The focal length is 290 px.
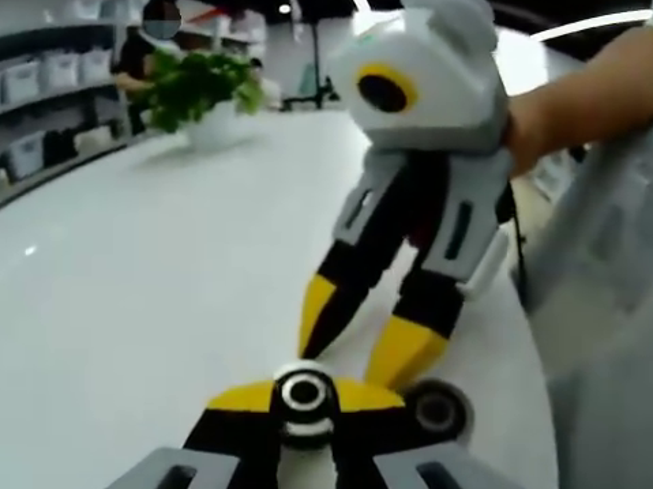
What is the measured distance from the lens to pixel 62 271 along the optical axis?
21.6cm

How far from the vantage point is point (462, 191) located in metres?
0.118

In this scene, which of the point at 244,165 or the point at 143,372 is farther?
the point at 244,165

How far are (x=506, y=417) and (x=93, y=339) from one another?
10.63 inches

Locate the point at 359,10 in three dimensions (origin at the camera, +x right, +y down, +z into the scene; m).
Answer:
(0.692, -4.069, 3.830)

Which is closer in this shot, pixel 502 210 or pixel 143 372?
pixel 502 210

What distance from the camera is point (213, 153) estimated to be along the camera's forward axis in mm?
663

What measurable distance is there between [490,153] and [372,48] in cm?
6.8

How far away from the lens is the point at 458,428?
0.099 metres

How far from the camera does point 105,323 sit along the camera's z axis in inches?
6.53

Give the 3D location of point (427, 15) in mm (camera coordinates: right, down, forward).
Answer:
(44, -93, 87)

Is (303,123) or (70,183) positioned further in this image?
(303,123)

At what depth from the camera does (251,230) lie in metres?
0.295

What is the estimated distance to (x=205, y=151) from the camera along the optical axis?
690mm

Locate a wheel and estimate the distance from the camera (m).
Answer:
[306,398], 0.116 m

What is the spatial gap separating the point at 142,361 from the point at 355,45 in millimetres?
206

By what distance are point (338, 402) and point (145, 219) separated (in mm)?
346

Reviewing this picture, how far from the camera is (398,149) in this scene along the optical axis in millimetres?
151
